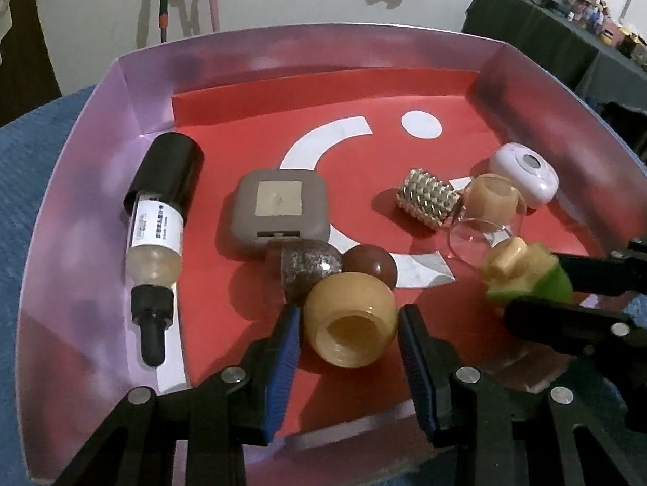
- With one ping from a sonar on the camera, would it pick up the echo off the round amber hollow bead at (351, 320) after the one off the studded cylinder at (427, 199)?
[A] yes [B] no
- [B]
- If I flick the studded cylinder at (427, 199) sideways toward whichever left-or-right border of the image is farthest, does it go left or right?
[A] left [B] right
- [A]
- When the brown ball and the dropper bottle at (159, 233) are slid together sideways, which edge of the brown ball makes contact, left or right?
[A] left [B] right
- [A]
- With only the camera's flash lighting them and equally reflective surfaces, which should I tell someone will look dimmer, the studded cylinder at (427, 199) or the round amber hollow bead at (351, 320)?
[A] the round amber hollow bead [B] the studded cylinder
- [B]
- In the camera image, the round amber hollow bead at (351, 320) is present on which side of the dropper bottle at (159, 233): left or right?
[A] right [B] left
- [A]
